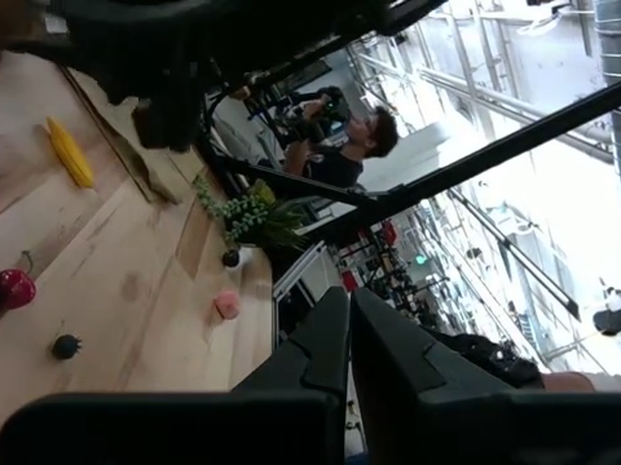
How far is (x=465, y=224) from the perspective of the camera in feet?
14.880

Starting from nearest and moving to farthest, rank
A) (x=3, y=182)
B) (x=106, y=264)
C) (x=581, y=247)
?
(x=3, y=182), (x=106, y=264), (x=581, y=247)

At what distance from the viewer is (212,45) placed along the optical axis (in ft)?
0.844

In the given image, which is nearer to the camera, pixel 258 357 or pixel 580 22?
pixel 258 357

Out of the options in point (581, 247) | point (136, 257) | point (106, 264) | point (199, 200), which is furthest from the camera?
point (581, 247)

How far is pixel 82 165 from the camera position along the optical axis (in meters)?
0.365

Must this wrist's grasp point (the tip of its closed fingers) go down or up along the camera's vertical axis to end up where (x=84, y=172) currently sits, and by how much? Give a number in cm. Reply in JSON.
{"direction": "up", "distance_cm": 7.2}

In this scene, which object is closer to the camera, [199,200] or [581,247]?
[199,200]

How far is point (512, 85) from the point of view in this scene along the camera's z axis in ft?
12.699

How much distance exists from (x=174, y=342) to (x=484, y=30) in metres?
4.390

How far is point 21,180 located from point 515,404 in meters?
0.357

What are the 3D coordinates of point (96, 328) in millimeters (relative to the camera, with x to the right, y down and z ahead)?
(-158, 71, 309)

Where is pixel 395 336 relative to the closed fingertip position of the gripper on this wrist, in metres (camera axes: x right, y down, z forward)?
(0.004, -0.001, -0.033)

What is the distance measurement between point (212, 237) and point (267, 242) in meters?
0.097

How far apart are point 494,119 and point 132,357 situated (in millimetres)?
4373

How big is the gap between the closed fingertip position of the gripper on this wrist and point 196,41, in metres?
0.215

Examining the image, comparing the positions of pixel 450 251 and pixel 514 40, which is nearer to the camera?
pixel 514 40

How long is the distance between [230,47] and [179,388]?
28.4 centimetres

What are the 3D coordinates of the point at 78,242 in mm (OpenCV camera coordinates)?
(-184, 8, 333)

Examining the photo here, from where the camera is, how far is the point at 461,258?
4.515 meters

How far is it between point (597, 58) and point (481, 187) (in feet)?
5.845

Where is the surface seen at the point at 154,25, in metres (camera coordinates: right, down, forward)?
(-0.091, -0.121, 0.245)

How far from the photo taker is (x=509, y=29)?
3.659 meters

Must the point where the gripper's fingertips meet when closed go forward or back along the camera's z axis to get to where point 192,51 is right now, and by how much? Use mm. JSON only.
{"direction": "forward", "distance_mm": 148}

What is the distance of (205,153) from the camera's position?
726 mm

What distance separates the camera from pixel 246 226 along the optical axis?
648 mm

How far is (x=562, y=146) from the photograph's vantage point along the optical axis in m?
3.408
